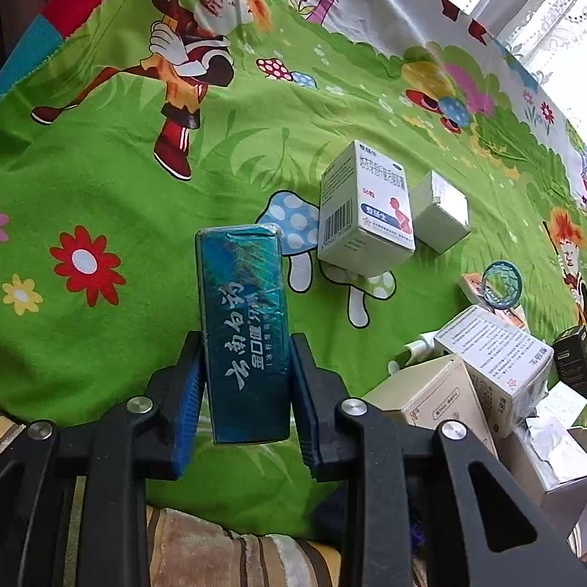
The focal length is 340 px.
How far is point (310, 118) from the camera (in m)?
0.262
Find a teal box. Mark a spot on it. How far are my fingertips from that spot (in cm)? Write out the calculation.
Where the fingertips would meet: at (243, 341), depth ≈ 13.1 cm
Teal box: at (242, 298), depth ≈ 10.2 cm
Ahead = object depth − fingertip depth = 10.2 − 13.1 = -2.9 cm
Right of the fingertips ≈ 0.0 cm
Down from the fingertips ≈ -2.1 cm
Straight-line distance = √(ahead² + right² + down²) = √((-2.9)² + 0.0² + (-2.1)²) = 3.6 cm
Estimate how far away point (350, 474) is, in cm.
6.4
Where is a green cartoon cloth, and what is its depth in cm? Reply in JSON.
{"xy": [236, 54], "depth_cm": 26.2}
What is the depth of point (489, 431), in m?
0.122
